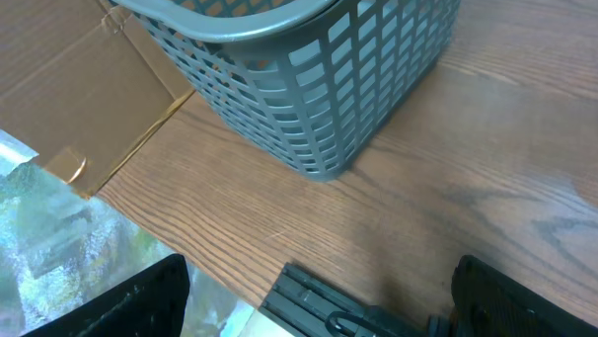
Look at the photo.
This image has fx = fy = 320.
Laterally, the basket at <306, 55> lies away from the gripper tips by 0.008m left.
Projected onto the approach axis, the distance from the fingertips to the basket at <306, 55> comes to 0.174m.
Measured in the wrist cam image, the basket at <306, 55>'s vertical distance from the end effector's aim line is 0.036m up.
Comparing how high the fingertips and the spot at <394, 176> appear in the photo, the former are lower.
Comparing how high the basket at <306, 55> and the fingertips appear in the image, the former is higher.
